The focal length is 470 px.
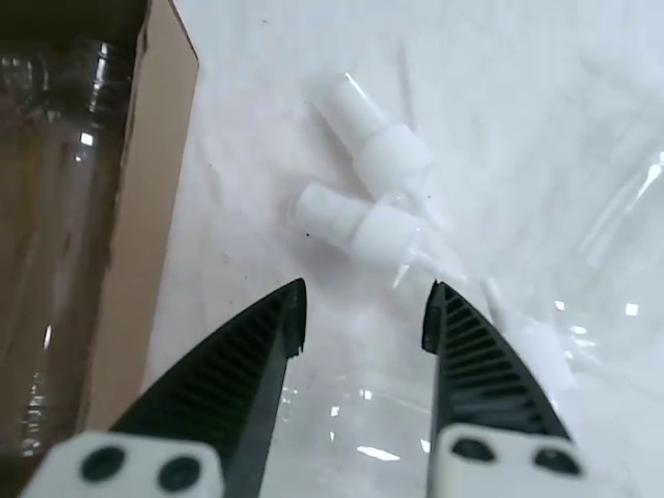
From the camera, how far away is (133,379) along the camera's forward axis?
147mm

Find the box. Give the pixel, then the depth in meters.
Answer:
(146, 208), 0.139 meters

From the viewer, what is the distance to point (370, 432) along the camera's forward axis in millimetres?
165

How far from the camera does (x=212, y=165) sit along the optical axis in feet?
0.56

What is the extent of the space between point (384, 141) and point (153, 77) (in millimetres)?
72

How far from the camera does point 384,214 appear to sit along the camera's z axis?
14.8 cm

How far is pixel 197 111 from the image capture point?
0.563ft

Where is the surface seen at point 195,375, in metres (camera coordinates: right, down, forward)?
(-0.031, 0.026, 0.098)

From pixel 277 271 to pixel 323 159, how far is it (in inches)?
1.75

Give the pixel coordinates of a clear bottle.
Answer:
(623, 208)

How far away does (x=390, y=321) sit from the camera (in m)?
0.17

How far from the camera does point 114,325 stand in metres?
0.13

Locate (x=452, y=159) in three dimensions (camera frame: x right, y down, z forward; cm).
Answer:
(4.2, -3.4, 17.6)

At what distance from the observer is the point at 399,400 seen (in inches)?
6.56

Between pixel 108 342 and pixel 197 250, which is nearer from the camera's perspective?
pixel 108 342

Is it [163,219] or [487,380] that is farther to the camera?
[163,219]

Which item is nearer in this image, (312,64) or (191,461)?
(191,461)

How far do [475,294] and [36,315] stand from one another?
151 mm

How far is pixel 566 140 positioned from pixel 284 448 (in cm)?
15.4
